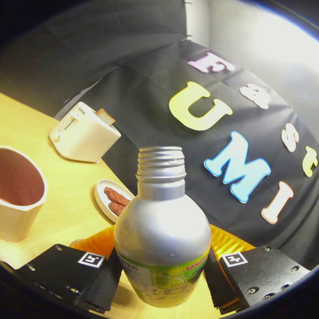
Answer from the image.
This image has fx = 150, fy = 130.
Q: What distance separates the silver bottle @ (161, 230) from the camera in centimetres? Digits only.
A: 6.8
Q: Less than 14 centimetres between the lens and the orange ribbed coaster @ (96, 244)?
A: yep
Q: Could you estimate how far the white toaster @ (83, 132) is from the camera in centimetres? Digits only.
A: 34.6
